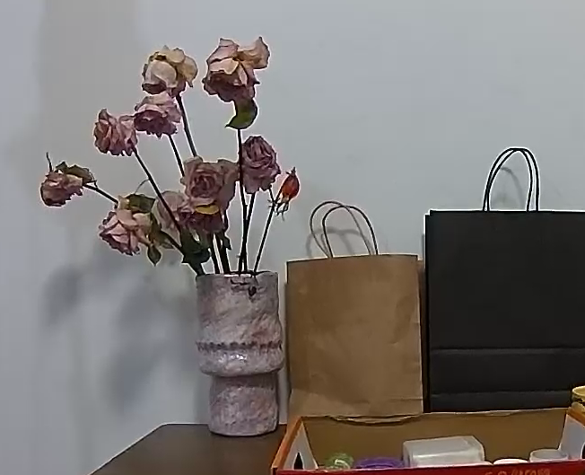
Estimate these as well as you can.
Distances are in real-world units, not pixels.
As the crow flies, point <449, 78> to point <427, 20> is 11.0 cm.
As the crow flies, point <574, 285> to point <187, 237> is 56.3 cm.
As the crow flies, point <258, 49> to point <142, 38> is 42.8 cm.
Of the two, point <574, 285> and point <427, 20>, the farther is point <427, 20>.
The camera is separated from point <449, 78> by 105.0 cm.
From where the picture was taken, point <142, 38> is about 114.7 cm away.
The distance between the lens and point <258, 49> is 80.8 cm.
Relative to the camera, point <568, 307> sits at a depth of 89.1 cm.
